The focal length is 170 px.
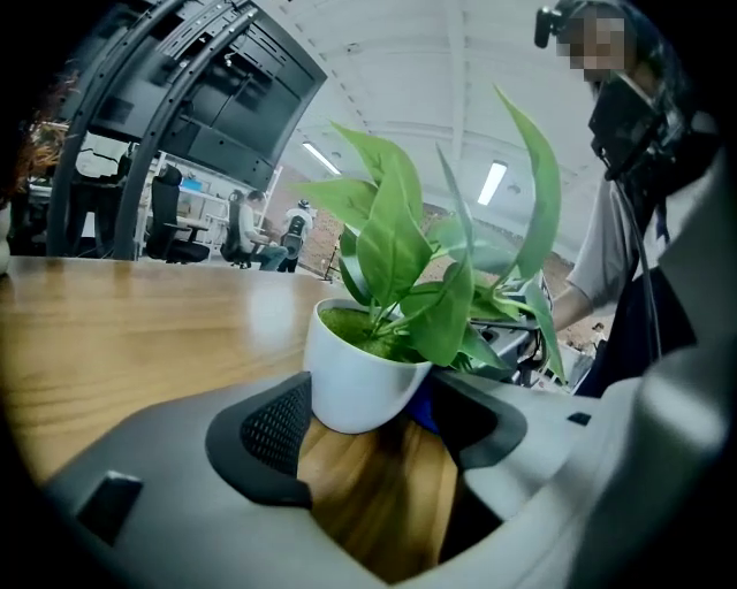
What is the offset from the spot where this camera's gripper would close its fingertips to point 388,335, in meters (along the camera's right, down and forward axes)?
(0.004, -0.027, -0.005)

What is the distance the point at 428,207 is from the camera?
12.018ft

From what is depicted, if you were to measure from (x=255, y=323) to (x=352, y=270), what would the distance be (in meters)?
0.180

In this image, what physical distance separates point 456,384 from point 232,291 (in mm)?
342

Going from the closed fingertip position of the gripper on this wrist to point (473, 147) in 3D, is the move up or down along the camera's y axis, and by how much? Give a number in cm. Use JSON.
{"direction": "up", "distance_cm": 218.3}

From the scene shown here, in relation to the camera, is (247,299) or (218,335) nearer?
(218,335)

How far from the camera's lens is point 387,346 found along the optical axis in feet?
0.337

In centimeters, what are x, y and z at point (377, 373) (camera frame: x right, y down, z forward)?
(0.4, 4.1, 8.4)

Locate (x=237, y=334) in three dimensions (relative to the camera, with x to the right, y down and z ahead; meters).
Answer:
(-0.153, 0.048, 0.171)

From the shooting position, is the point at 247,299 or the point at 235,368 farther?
the point at 247,299

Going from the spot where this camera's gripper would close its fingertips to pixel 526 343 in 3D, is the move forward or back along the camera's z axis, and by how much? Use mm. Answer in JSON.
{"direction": "forward", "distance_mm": 33}

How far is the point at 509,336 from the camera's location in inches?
5.81

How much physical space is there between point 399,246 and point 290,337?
0.191m

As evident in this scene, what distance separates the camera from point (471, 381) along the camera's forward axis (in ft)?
0.210

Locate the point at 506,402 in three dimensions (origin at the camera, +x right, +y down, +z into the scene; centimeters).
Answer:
(4.6, 3.7, 4.4)

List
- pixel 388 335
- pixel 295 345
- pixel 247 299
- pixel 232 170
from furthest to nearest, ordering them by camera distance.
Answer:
pixel 232 170, pixel 247 299, pixel 295 345, pixel 388 335

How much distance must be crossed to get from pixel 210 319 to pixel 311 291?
28.0cm

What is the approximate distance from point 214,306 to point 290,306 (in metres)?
0.131

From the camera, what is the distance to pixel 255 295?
28.7cm

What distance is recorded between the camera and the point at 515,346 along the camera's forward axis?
0.132 metres

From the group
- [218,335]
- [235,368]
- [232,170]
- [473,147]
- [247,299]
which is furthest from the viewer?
[473,147]

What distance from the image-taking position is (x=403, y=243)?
0.087 meters

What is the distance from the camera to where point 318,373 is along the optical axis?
0.095 m

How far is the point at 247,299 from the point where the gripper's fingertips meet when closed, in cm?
26.4

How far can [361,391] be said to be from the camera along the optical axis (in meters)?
0.089

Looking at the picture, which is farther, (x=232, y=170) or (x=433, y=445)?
(x=232, y=170)
